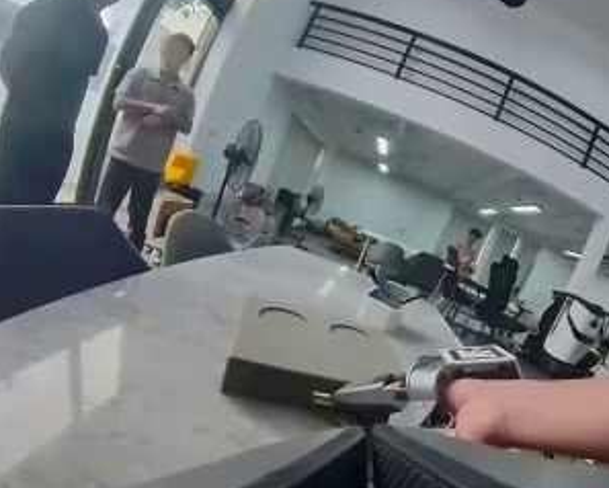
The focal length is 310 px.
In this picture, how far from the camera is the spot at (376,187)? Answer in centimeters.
The camera is 605.6 centimeters from the spot at (376,187).
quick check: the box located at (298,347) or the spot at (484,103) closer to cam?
The box located at (298,347) is closest.
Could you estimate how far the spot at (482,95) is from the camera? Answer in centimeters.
The depth is 358.4 centimeters.
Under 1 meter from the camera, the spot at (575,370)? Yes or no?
no
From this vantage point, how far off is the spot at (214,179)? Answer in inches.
Close to 157.6 inches.
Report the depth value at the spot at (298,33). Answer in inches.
About 165.5 inches.
